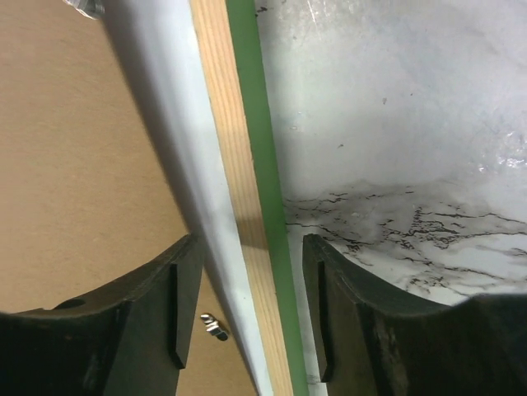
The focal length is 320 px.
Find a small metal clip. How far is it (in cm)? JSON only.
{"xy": [212, 326], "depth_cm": 21.0}
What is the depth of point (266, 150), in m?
0.139
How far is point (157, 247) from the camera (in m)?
0.188
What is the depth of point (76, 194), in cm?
17.8
